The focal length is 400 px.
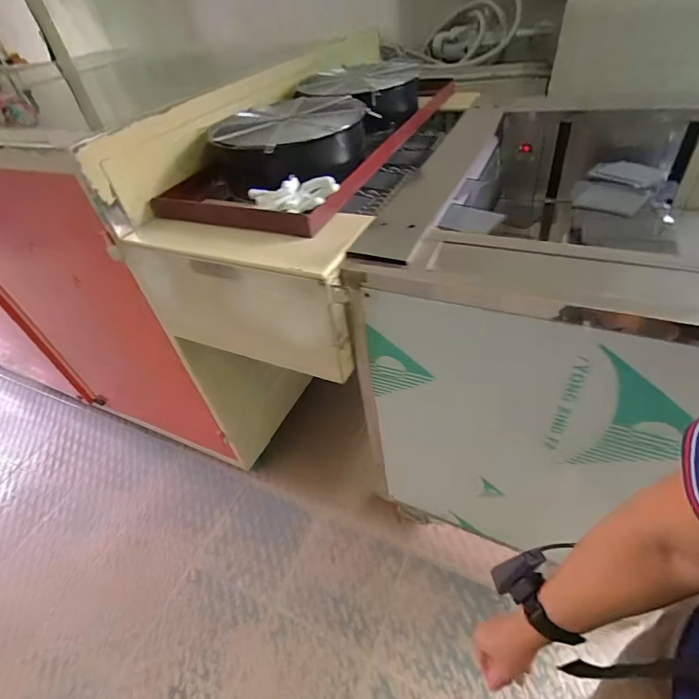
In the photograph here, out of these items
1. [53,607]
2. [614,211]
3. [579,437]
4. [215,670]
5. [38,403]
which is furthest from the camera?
[38,403]

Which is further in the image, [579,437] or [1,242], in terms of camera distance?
[1,242]

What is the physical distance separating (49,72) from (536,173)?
2.235 meters

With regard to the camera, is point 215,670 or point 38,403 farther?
point 38,403

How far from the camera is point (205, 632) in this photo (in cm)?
110.4

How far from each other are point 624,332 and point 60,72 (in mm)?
2545

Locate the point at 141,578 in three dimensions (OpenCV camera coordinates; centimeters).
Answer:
(-64.9, 71.6, 124.6)

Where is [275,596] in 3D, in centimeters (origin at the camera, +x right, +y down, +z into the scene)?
(-21.4, 71.8, 115.9)

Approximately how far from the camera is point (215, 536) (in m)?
1.291

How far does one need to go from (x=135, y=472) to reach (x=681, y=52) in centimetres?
216.3

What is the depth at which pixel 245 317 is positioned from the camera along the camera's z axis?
72.6 centimetres

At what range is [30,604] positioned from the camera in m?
1.230

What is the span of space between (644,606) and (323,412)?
1.056m

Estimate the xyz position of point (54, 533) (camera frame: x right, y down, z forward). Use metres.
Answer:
(-1.022, 0.638, 1.384)

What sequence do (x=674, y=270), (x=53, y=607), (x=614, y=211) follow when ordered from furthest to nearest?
(x=53, y=607), (x=614, y=211), (x=674, y=270)

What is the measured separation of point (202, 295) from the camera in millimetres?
733

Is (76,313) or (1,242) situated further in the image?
(76,313)

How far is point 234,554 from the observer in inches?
48.11

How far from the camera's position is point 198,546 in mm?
1275

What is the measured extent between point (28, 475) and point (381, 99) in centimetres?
180.4

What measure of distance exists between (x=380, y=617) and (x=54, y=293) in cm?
139.1

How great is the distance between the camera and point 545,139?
1.066 metres

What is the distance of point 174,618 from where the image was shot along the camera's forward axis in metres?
1.129
